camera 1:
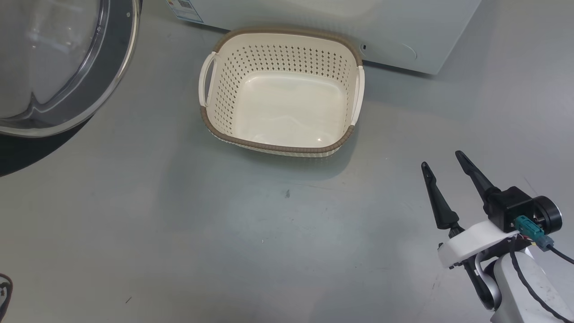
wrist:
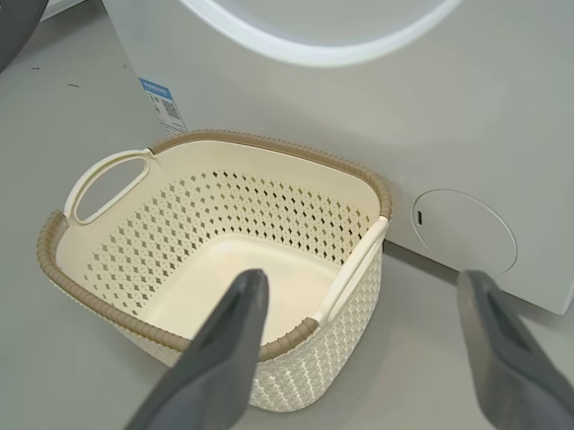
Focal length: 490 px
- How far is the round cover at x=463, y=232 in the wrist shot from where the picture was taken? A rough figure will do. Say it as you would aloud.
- Nineteen inches.
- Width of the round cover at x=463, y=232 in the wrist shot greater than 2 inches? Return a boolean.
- True
